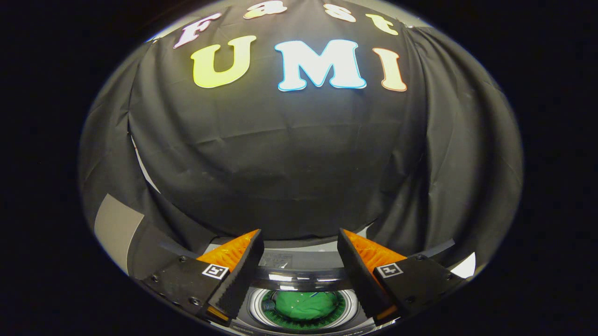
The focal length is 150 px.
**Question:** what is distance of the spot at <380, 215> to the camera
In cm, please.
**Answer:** 98.6cm.

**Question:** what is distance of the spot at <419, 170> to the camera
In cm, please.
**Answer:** 65.5cm.

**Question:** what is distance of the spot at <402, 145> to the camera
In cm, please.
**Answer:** 68.8cm.

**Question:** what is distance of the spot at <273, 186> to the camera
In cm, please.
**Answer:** 73.4cm.

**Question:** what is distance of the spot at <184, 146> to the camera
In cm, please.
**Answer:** 57.7cm.

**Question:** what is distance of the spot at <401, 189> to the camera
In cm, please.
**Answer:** 83.4cm.

